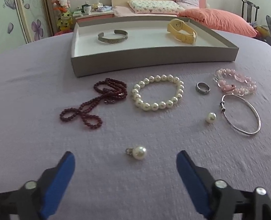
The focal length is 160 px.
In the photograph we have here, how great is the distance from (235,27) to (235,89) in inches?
53.18

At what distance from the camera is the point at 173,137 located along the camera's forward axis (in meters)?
0.156

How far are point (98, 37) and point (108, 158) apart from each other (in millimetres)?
285

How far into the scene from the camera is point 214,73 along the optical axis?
24.2 centimetres

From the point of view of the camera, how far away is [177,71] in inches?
9.35

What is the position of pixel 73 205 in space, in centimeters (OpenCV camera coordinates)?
(-5.2, 8.1, 10.6)

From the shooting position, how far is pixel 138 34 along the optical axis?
1.100ft

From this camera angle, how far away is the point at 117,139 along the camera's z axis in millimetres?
153

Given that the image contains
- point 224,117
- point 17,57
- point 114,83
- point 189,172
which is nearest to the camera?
point 189,172

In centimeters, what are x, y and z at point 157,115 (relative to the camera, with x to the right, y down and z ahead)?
(2.5, 0.6, 17.6)

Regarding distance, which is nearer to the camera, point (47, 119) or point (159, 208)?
point (159, 208)

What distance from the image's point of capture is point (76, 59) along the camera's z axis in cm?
19.7

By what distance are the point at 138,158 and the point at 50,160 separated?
0.088 m

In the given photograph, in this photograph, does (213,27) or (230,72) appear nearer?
(230,72)

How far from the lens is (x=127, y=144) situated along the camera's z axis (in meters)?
0.150

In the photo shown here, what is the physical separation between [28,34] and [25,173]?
1.499m

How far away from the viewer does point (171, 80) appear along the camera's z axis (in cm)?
21.7

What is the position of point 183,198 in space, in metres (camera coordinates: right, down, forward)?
(0.043, 0.076, 0.114)

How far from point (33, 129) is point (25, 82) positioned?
0.118m

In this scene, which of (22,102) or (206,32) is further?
(206,32)

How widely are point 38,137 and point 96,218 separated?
10.9 cm

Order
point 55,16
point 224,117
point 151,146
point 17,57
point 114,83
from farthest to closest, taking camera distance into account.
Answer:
point 55,16 > point 17,57 > point 114,83 > point 224,117 > point 151,146

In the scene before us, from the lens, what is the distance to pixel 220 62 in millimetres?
274
